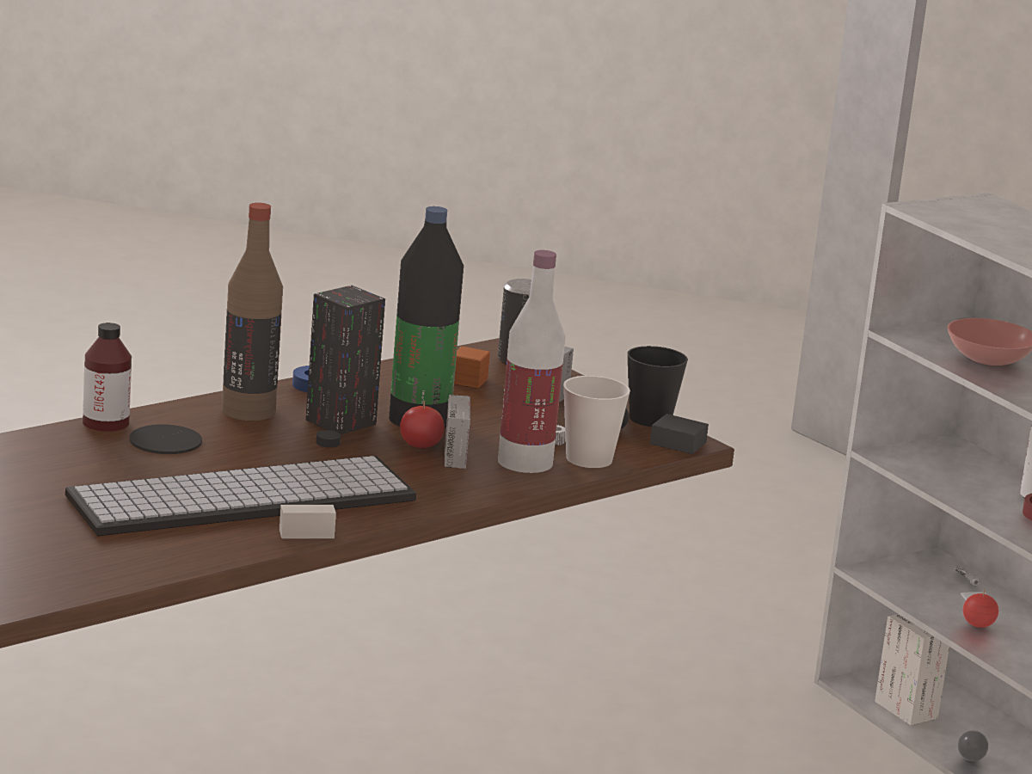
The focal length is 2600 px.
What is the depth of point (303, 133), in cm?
701.7
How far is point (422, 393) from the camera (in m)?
3.619
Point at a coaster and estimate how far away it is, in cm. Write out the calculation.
Location: (165, 439)
Endpoints: (129, 439), (201, 439)
Size in pixels = 201 - 129 = 72 px
Real size: about 9.7 cm
Distance = focal length * real size / size in pixels = 2600 * 9.7 / 72 = 350.3 cm
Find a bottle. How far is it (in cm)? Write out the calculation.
Location: (253, 326)
Endpoints: (248, 420), (260, 203)
Size in pixels = sqrt((260 - 248)^2 + (420 - 203)^2) = 217 px
Real size: about 30.8 cm
Distance = focal length * real size / size in pixels = 2600 * 30.8 / 217 = 369.0 cm
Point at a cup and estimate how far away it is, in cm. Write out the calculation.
Location: (593, 419)
Endpoints: (596, 376), (596, 467)
Size in pixels = 467 - 376 = 91 px
Real size: about 13.1 cm
Distance = focal length * real size / size in pixels = 2600 * 13.1 / 91 = 374.3 cm
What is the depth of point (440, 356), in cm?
360.6
